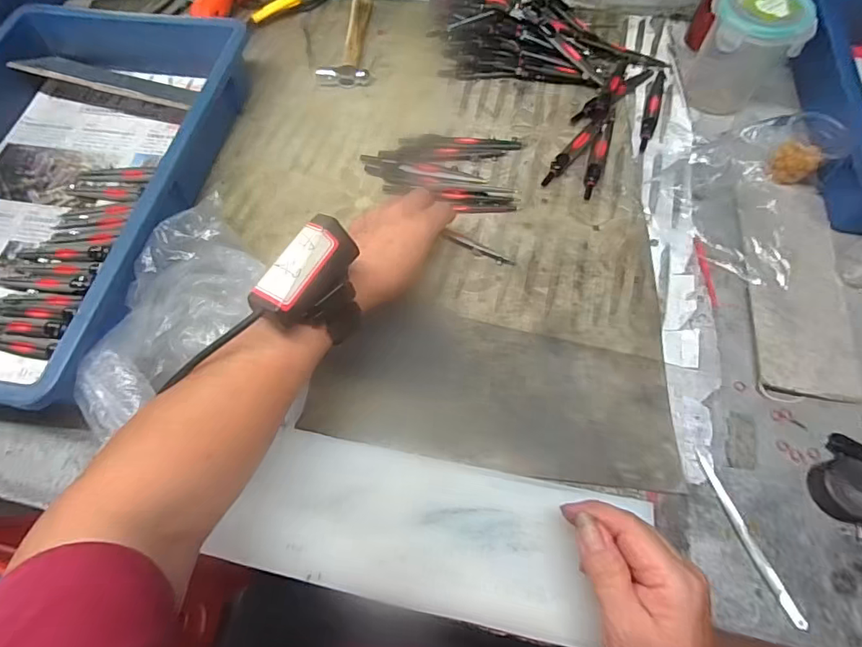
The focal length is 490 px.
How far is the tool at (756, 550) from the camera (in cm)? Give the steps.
Opposite edges: (696, 448), (802, 631)
True size across the view ≈ 14.3 cm
Apparent size = √((802 − 696)² + (631 − 448)²) = 211 px
Distance from the camera = focal length × true size ÷ apparent size = 490 × 14.3 ÷ 211 = 33.2 cm
